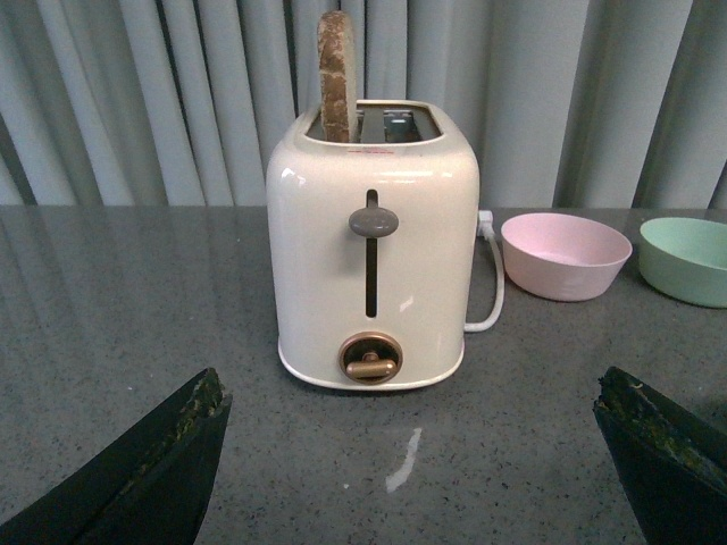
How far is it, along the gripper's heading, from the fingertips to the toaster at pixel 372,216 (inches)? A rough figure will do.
5

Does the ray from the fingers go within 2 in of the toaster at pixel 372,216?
Yes

